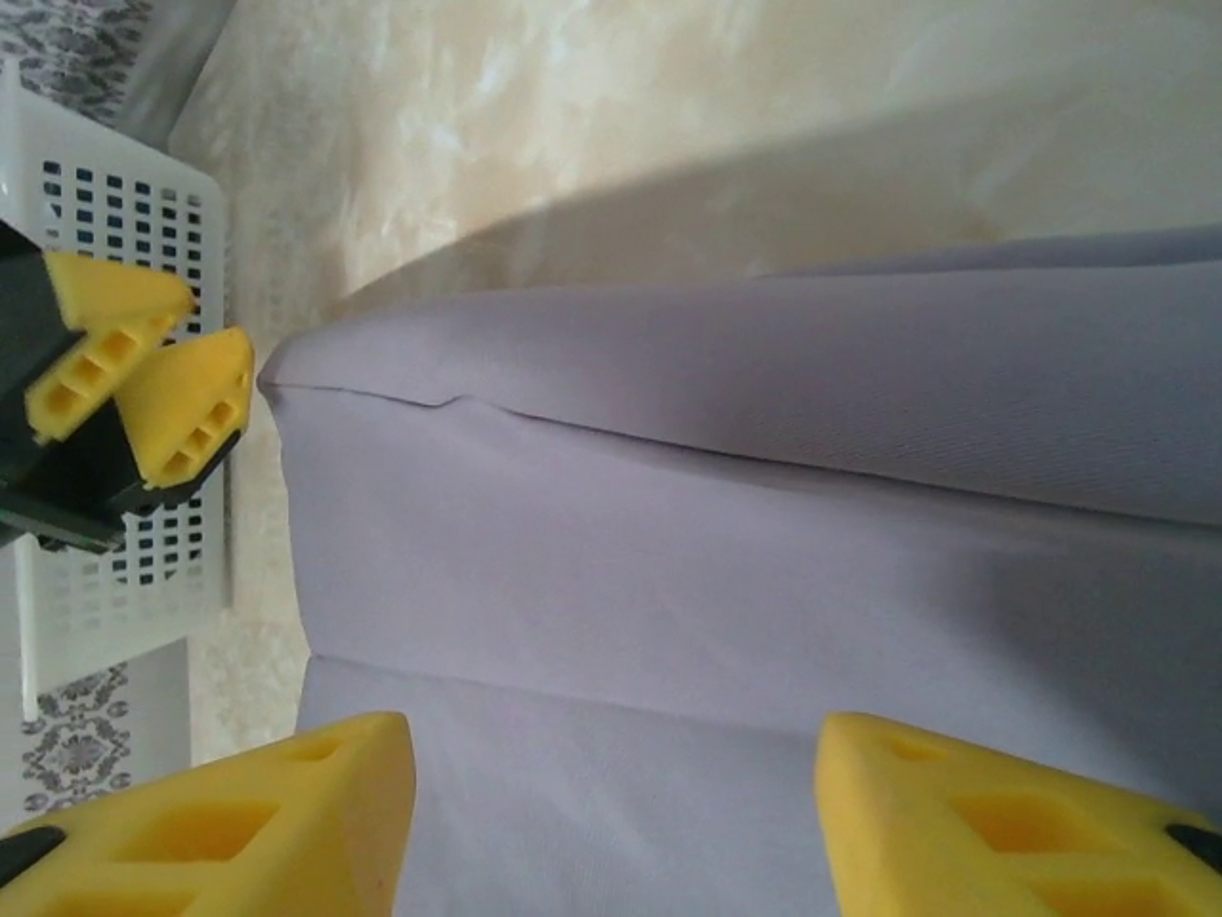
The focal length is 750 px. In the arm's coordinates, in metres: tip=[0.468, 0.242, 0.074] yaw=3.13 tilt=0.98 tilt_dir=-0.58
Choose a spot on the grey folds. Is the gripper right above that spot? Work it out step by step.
Grey folds: pixel (764, 497)
Where the gripper would land: (868, 674)
Gap right in the picture ~ -0.018 m
Gap up in the picture ~ 0.030 m
Picture right, in the arm's axes = (cos(yaw), sin(yaw)) = (cos(3.13), sin(3.13)) = (-1.000, 0.012)
Picture up, in the arm's axes = (-sin(yaw), cos(yaw)) = (-0.012, -1.000)
Move = gap right * picture right + gap up * picture up = -0.018 * (-1.000, 0.012) + 0.030 * (-0.012, -1.000) = (0.018, -0.030) m
Goal = tip + move = (0.468, 0.242) + (0.018, -0.030) = (0.486, 0.212) m
Distance to move = sqrt(0.018**2 + (-0.030)**2) = 0.035 m
Lined up (within 0.02 m)? 0.035 >= 0.02, so no
